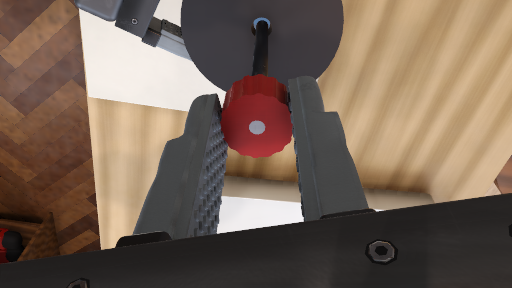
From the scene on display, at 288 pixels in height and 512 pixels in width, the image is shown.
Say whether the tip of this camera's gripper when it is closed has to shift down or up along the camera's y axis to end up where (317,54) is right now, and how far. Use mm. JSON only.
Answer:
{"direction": "up", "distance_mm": 43}

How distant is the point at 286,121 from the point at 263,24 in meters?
0.110

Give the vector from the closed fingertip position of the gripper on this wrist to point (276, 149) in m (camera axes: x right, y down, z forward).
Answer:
(0.007, 0.016, -0.005)

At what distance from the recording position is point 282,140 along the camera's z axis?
0.144 meters

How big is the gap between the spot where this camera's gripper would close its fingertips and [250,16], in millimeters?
102

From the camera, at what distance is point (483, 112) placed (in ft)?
1.732

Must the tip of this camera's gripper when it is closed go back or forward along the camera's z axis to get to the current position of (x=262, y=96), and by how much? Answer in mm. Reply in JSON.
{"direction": "back", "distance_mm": 18}

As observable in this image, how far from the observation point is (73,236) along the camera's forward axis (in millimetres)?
1969

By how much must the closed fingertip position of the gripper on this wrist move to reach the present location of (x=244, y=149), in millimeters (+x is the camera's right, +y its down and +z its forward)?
(-5, 16, -5)

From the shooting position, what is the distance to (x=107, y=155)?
23.20 inches

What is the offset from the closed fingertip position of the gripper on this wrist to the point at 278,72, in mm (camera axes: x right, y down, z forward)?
(14, -33, 100)

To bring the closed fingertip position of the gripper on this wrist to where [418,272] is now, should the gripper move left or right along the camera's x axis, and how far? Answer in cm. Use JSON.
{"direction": "right", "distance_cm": 2.2}

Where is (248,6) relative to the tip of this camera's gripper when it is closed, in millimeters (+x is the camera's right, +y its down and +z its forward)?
(-5, -68, 77)

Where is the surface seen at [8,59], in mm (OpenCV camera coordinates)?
(-922, -315, 1429)

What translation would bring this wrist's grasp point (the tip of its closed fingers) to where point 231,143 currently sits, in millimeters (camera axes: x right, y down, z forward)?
(-10, 14, -6)

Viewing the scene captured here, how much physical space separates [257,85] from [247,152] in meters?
0.026

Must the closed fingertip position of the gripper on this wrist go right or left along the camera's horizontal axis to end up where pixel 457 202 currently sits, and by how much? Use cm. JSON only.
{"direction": "right", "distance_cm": 3.2}

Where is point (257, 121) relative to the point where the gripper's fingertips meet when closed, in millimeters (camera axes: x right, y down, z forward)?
(0, 6, -12)

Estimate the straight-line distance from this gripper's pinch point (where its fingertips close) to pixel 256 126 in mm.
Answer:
14
